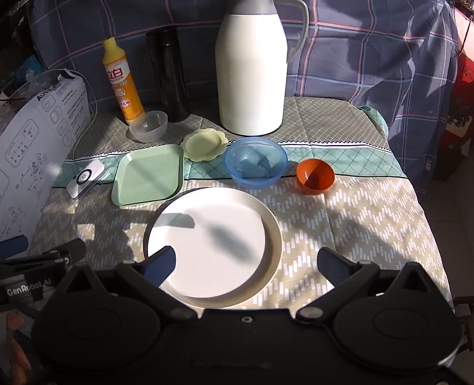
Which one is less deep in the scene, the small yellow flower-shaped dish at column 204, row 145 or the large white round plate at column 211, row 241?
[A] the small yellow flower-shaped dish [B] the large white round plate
[B] the large white round plate
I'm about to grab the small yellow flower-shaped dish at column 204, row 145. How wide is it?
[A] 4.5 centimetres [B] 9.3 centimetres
[B] 9.3 centimetres
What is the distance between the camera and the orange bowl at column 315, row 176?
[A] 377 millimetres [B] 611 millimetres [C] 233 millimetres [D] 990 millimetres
[A] 377 millimetres
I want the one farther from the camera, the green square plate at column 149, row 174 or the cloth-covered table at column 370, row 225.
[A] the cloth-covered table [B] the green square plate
[B] the green square plate
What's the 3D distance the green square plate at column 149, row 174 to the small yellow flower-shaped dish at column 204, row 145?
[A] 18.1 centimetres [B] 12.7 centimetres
[B] 12.7 centimetres
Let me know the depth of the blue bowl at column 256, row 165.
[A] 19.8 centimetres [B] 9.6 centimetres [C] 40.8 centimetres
[C] 40.8 centimetres
